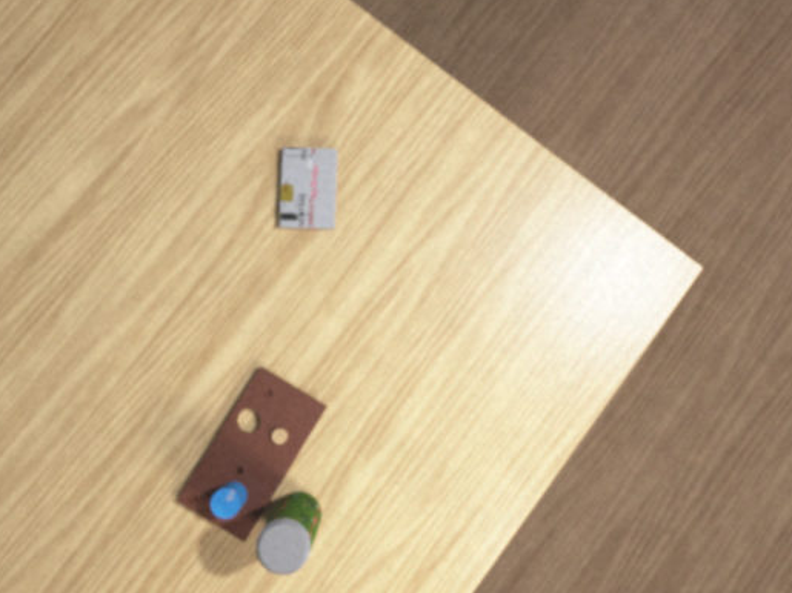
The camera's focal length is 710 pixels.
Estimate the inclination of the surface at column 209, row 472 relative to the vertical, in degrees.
90
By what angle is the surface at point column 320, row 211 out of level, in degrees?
0
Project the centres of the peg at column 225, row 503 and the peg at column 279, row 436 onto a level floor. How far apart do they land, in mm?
85
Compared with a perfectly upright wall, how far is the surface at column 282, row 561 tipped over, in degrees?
90
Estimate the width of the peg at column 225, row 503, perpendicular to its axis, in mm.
32
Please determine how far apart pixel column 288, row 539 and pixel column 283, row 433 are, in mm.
145
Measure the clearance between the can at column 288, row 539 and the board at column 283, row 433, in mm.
10
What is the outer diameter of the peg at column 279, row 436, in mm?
17
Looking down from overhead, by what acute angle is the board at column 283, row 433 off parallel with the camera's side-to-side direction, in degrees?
59
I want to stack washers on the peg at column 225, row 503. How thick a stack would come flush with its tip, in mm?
37
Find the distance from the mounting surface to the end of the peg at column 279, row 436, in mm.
7
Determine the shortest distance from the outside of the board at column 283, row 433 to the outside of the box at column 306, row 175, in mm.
165
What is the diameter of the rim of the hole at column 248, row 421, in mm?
28
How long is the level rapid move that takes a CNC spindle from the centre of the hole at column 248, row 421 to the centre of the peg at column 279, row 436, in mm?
41
